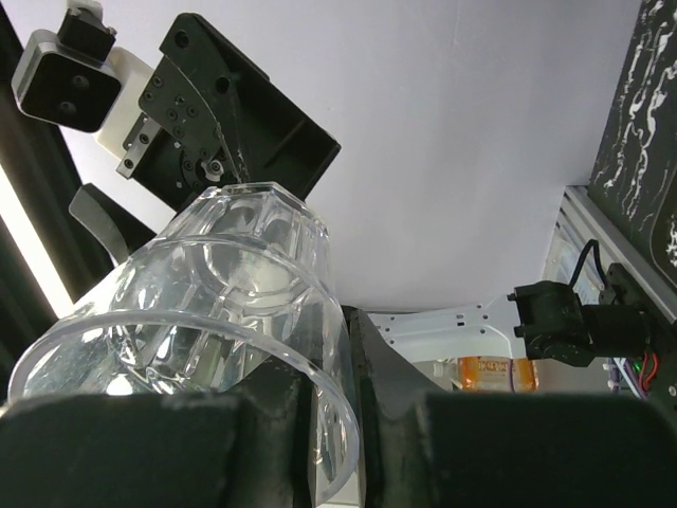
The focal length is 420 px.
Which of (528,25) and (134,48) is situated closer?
(528,25)

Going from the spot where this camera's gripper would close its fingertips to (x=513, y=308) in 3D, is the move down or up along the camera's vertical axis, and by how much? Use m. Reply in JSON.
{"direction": "down", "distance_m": 0.039}

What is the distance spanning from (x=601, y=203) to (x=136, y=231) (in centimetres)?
62.4

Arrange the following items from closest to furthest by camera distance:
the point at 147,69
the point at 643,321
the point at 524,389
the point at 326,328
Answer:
the point at 326,328
the point at 147,69
the point at 643,321
the point at 524,389

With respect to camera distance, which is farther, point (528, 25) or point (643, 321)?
point (528, 25)

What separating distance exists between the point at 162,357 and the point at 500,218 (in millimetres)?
746

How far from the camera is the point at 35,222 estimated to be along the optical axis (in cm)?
206.7

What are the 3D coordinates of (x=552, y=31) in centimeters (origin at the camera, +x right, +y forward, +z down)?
(30.1, 58.7, -32.5)

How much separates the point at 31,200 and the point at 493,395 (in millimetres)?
2570

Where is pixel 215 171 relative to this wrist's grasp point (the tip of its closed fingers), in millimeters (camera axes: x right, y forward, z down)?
(-75, 100, -71)

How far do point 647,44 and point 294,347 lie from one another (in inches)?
24.05

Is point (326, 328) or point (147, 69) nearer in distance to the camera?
point (326, 328)

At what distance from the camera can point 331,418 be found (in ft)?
0.333

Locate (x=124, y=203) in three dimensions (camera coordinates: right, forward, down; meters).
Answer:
(-0.446, 0.841, -0.112)

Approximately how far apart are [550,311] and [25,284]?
2362mm

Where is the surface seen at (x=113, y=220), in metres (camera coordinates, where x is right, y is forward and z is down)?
(-0.134, 0.240, -0.022)

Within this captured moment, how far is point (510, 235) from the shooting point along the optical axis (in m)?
0.784

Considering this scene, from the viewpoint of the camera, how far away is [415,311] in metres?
0.918

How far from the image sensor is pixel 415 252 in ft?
2.723

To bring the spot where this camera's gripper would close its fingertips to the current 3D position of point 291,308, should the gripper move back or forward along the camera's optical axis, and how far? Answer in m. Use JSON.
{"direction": "back", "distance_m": 0.048}

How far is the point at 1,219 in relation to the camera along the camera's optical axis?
1884 millimetres

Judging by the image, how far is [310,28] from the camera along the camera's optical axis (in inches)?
24.40

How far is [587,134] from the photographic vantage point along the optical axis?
0.662m

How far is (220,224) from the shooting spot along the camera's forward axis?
11.6 cm

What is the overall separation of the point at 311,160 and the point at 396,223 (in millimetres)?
597

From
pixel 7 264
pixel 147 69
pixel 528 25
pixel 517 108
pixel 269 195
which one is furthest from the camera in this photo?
pixel 7 264

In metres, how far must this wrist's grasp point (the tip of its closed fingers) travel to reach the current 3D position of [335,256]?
0.708
